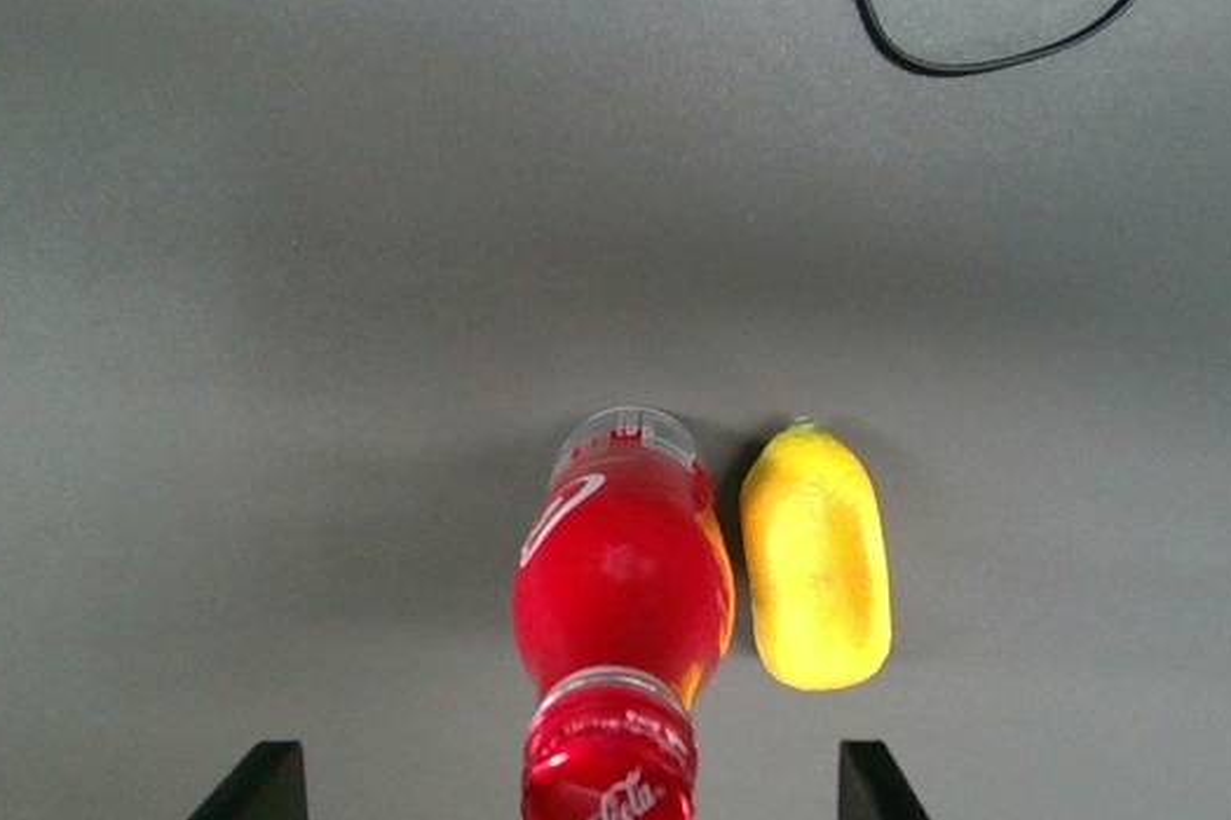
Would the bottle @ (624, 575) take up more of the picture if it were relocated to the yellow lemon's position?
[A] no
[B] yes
A
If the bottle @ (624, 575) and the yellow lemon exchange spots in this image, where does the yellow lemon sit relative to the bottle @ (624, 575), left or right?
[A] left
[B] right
A
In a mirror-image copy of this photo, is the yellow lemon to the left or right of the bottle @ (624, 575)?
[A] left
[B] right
A
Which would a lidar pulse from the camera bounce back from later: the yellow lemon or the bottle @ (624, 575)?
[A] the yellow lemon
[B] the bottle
A
